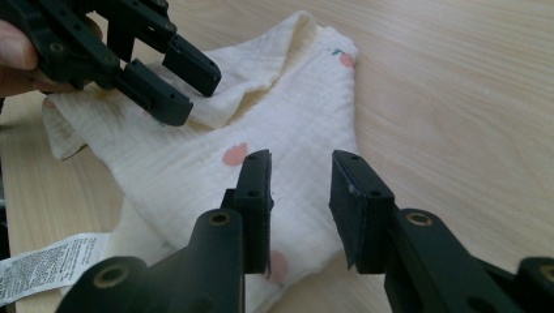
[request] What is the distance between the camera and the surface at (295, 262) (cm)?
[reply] 12.6 centimeters
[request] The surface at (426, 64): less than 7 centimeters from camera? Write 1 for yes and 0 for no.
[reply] 0
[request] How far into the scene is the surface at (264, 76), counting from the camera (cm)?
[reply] 20.6 centimeters
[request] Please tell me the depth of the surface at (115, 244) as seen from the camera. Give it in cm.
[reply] 16.7 centimeters
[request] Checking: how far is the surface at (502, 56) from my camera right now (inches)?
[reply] 6.7 inches
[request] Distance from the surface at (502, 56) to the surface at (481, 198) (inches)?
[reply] 3.9 inches
